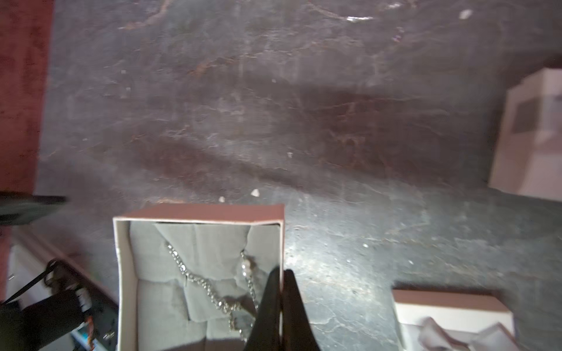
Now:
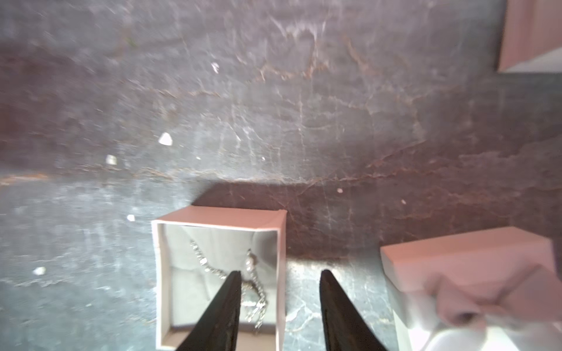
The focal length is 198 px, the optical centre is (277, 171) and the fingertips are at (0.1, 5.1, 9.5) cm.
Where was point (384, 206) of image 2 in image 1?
[396, 262]
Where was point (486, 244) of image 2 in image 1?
[466, 306]
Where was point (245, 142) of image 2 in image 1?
[304, 203]
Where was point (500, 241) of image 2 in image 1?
[478, 305]
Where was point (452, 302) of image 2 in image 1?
[434, 338]
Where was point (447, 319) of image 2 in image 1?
[427, 348]
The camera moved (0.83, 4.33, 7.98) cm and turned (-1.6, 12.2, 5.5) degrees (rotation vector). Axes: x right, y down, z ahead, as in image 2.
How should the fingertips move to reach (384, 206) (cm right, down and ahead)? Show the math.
Same point in image 1: (396, 262)
Lens distortion: small
Without the rotation = (396, 262) rotated by (1.6, -12.2, -5.5) degrees = (350, 238)
Disparity in x = 350 − 384 = -34 px
Pixels from centre = 350 − 277 = 73 px
Depth = (focal length × move right − pixels from centre × move ahead) / disparity = (198 × 0.83 − 73 × 7.98) / (-34) = (164.34 − 582.54) / (-34) = -418.2 / (-34) = 12.3 cm
Right of the camera ≈ 6.7 cm
Down from the camera ≈ 2.0 cm
Offset = (right, down, depth) − fingertips = (6.7, 2.0, 12.3) − (0.1, 5.1, 9.5) = (6.6, -3.1, 2.8) cm
Is that point where the fingertips would close? no
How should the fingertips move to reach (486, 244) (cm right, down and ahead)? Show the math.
Same point in image 1: (466, 306)
Lens distortion: small
Without the rotation = (466, 306) rotated by (1.6, -12.2, -5.5) degrees = (405, 264)
Disparity in x = 405 − 486 = -81 px
Pixels from centre = 405 − 277 = 128 px
Depth = (focal length × move right − pixels from centre × move ahead) / disparity = (198 × 0.83 − 128 × 7.98) / (-81) = (164.34 − 1021.44) / (-81) = -857.1 / (-81) = 10.6 cm
Right of the camera ≈ 11.2 cm
Down from the camera ≈ 3.7 cm
Offset = (right, down, depth) − fingertips = (11.2, 3.7, 10.6) − (0.1, 5.1, 9.5) = (11.1, -1.4, 1.1) cm
Is that point where the fingertips would close? no
